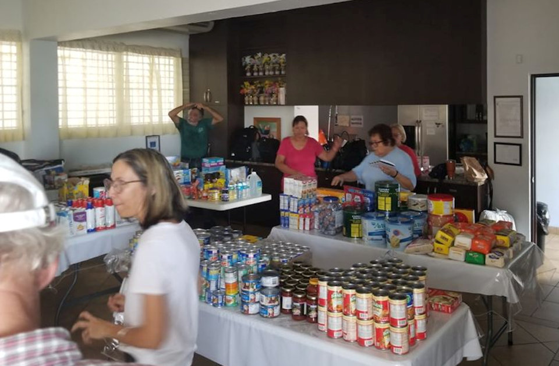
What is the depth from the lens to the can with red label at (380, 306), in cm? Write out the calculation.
Edges: (381, 289), (381, 323)
Real size across the line of sight ≈ 13.7 cm
Size in pixels = 323 − 289 = 34 px
Focal length ≈ 540 px
Depth = focal length × real size / size in pixels = 540 × 13.7 / 34 = 217.6 cm
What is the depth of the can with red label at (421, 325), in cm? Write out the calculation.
Edges: (420, 314), (421, 340)
Real size across the line of sight ≈ 11.1 cm
Size in pixels = √((421 − 420)² + (340 − 314)²) = 26 px
Depth = focal length × real size / size in pixels = 540 × 11.1 / 26 = 230.5 cm
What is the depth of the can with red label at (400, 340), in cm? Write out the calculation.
Edges: (400, 327), (400, 355)
Real size across the line of sight ≈ 11.0 cm
Size in pixels = 355 − 327 = 28 px
Depth = focal length × real size / size in pixels = 540 × 11.0 / 28 = 212.1 cm
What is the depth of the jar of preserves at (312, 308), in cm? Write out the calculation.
Edges: (311, 294), (312, 322)
Real size across the line of sight ≈ 13.0 cm
Size in pixels = √((312 − 311)² + (322 − 294)²) = 28 px
Depth = focal length × real size / size in pixels = 540 × 13.0 / 28 = 250.7 cm
